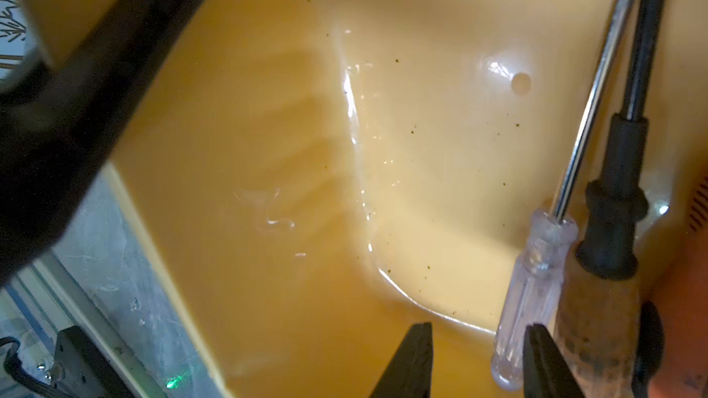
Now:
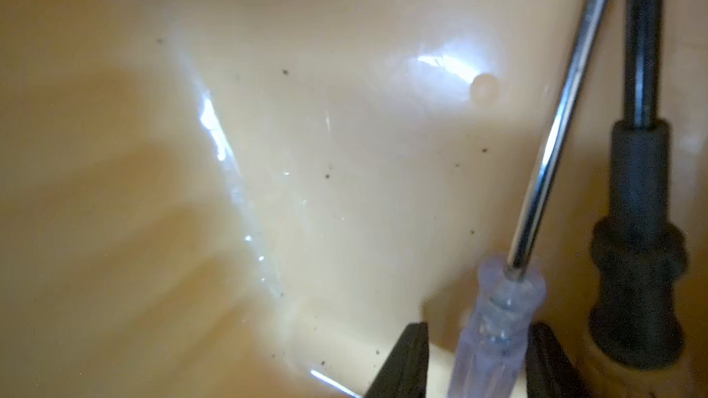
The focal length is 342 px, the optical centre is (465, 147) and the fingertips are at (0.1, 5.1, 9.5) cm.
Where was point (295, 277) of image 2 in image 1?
[381, 201]
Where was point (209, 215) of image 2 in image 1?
[335, 148]
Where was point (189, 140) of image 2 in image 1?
[333, 97]
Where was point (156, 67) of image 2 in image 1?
[322, 50]
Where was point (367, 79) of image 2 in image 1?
[447, 71]
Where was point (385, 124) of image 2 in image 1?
[455, 101]
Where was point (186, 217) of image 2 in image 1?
[323, 147]
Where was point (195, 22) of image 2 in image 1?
[349, 25]
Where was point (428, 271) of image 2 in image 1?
[471, 208]
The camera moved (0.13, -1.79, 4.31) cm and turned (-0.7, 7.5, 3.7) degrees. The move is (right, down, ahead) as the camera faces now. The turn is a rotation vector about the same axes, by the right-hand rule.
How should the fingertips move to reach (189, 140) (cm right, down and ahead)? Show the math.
Match in image 1: (333, 97)
Lens distortion: small
With the camera's turn undone = (333, 97) rotated by (0.7, -7.5, -3.7) degrees = (275, 100)
Parallax in x = 275 - 189 = 86 px
Pixels from centre = 275 - 465 = -190 px
Depth = (focal length * move right - pixels from centre * move ahead) / parallax = (342 * 0.13 - (-190) * 4.31) / 86 = (44.46 - (-818.9)) / 86 = 863.36 / 86 = 10.0 cm
Right of the camera = (x - centre x) * depth / focal length = (189 - 465) * 10.0 / 342 = -8.1 cm
Down from the camera = (y - centre y) * depth / focal length = (140 - 147) * 10.0 / 342 = -0.2 cm
Offset = (right, down, depth) - fingertips = (-8.1, -0.2, 10.0) - (0.1, 5.1, 9.5) = (-8.2, -5.3, 0.5) cm
Between the fingers? no
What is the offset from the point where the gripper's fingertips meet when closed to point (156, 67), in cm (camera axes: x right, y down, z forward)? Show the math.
Match in image 1: (322, 50)
Lens distortion: small
With the camera's turn undone = (322, 50) rotated by (0.7, -7.5, -3.7) degrees = (259, 50)
Parallax in x = 259 - 156 = 103 px
Pixels from centre = 259 - 465 = -206 px
Depth = (focal length * move right - pixels from centre * move ahead) / parallax = (342 * 0.13 - (-206) * 4.31) / 103 = (44.46 - (-887.86)) / 103 = 932.32 / 103 = 9.1 cm
Right of the camera = (x - centre x) * depth / focal length = (156 - 465) * 9.1 / 342 = -8.2 cm
Down from the camera = (y - centre y) * depth / focal length = (67 - 147) * 9.1 / 342 = -2.1 cm
Offset = (right, down, depth) - fingertips = (-8.2, -2.1, 9.1) - (0.1, 5.1, 9.5) = (-8.3, -7.2, -0.4) cm
Between the fingers? no
